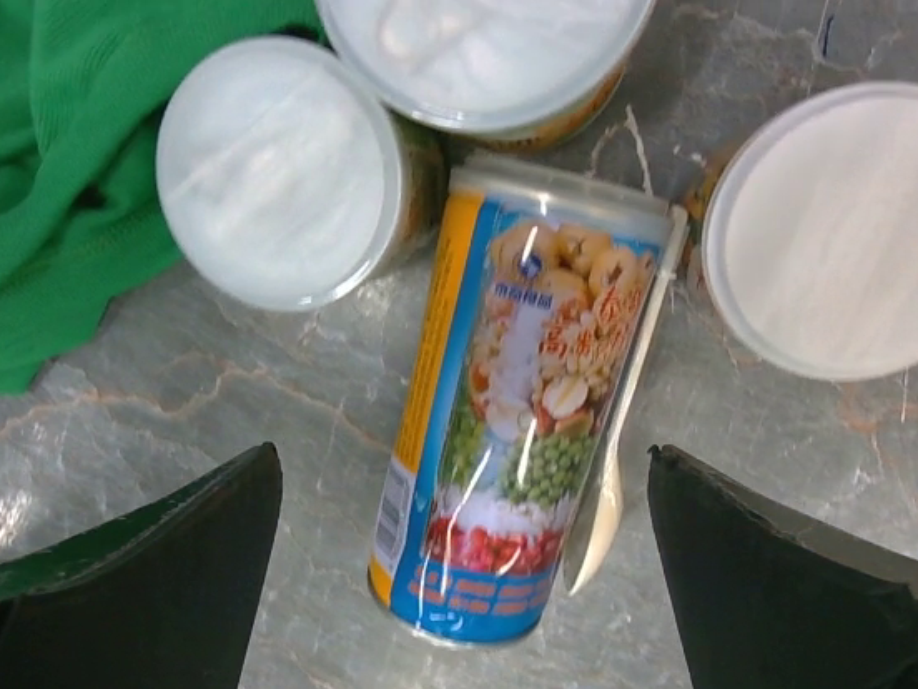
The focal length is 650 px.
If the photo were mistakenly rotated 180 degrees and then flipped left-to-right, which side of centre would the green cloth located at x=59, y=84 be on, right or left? left
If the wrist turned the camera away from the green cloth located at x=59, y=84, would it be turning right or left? right
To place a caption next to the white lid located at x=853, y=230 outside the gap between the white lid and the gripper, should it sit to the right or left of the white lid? right
